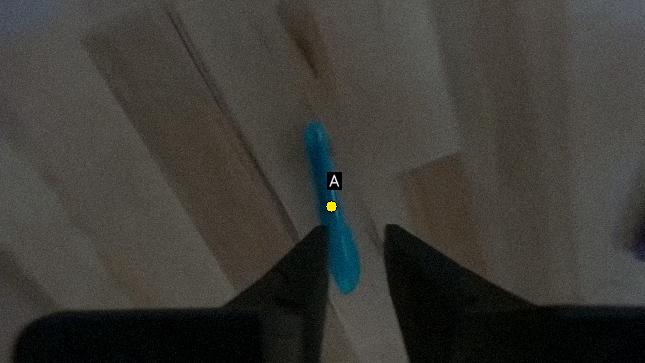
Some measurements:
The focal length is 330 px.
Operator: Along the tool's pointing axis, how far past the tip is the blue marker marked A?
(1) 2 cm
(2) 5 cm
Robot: 2
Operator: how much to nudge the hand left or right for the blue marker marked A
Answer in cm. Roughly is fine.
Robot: left: 1 cm
